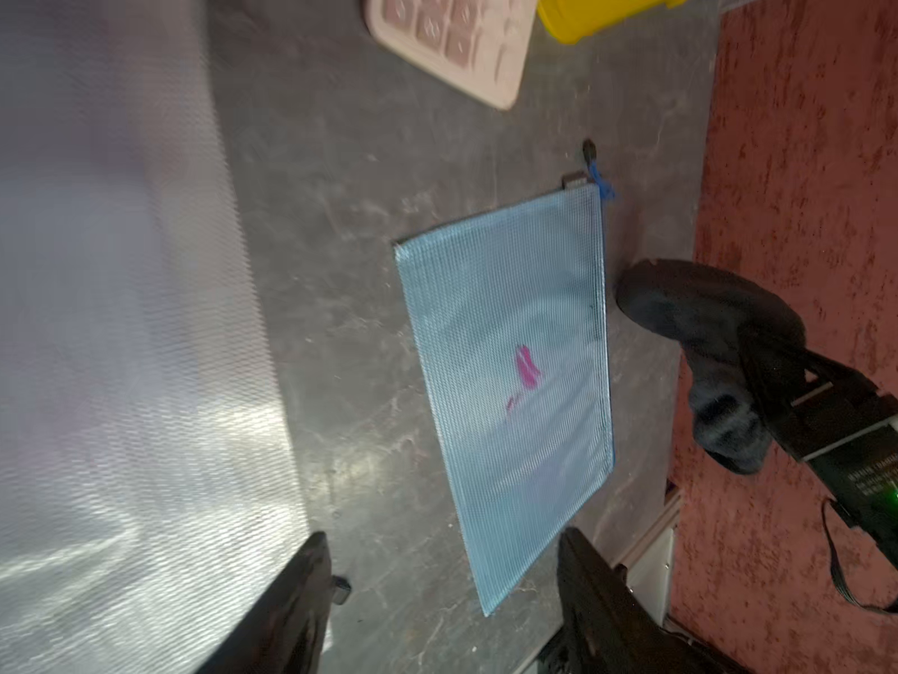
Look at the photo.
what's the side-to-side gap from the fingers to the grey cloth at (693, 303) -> right by 9.0 in
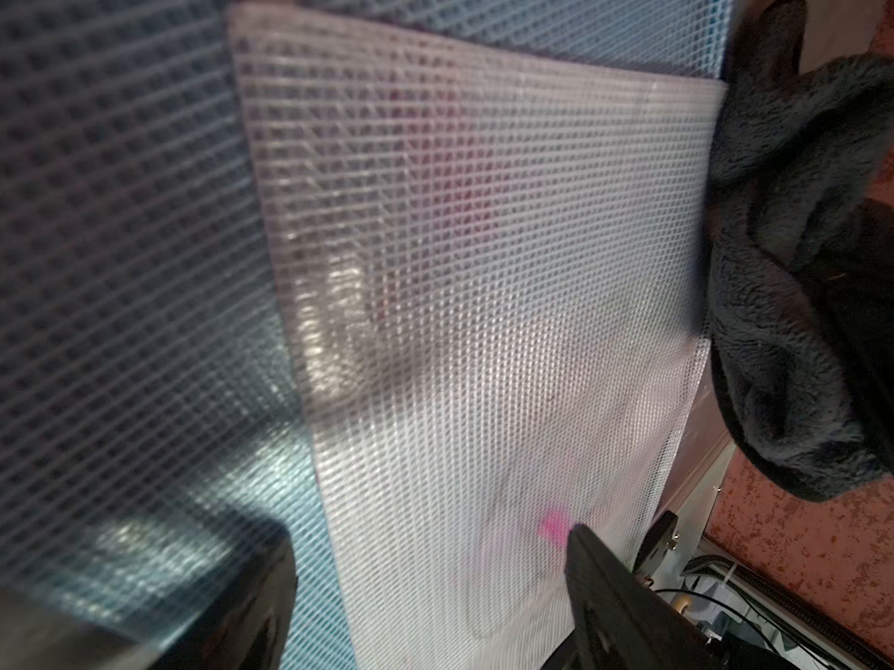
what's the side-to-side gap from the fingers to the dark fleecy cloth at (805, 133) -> right by 5.9 in
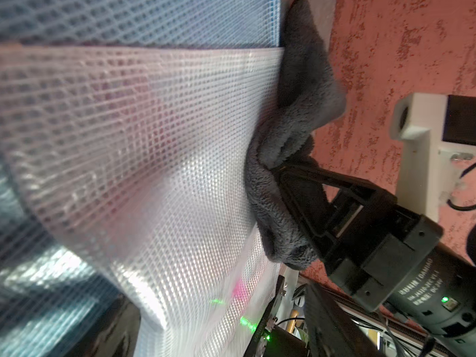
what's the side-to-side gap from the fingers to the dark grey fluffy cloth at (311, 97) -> right by 2.5 in
